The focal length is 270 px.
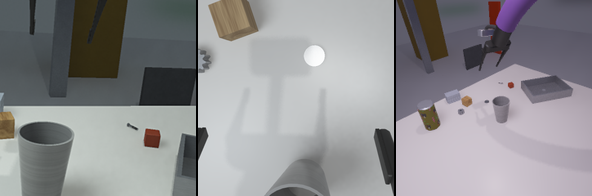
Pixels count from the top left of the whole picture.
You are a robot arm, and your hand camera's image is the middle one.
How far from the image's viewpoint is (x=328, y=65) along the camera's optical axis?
32.5 cm

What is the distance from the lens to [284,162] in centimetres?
34.4

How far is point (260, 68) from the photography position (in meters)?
0.336

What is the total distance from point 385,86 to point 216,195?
0.260 meters

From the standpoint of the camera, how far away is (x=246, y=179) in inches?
13.86

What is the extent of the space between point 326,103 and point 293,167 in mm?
87

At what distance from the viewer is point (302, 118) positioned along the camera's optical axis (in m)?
0.335

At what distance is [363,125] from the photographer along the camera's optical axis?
0.327 metres

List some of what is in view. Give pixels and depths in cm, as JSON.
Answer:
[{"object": "cube", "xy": [233, 18], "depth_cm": 29.6}, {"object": "coin", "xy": [314, 55], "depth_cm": 32.4}]

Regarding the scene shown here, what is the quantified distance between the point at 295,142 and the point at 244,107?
0.078 meters

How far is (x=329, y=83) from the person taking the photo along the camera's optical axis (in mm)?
327

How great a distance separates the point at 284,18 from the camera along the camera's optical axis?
0.326 metres

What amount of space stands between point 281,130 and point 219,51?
0.127 meters

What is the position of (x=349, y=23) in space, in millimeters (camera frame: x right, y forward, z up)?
(64, 318, 88)

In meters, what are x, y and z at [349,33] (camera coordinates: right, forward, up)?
(0.064, 0.319, 0.076)
